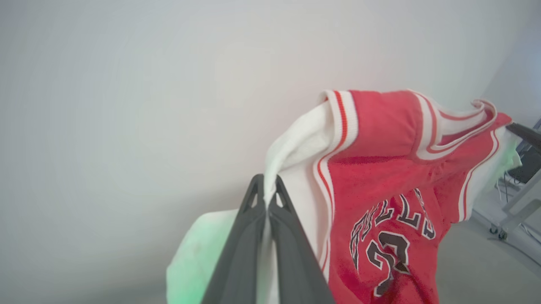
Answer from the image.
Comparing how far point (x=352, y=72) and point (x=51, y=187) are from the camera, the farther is point (x=352, y=72).
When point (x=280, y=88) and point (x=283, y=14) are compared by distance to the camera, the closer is point (x=283, y=14).
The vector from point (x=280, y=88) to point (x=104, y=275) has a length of 0.352 metres.
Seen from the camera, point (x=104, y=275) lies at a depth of 0.281 metres.
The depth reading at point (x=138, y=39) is 0.175 metres.
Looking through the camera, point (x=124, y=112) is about 0.196 metres away.
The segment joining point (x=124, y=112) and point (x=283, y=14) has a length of 0.187 metres.
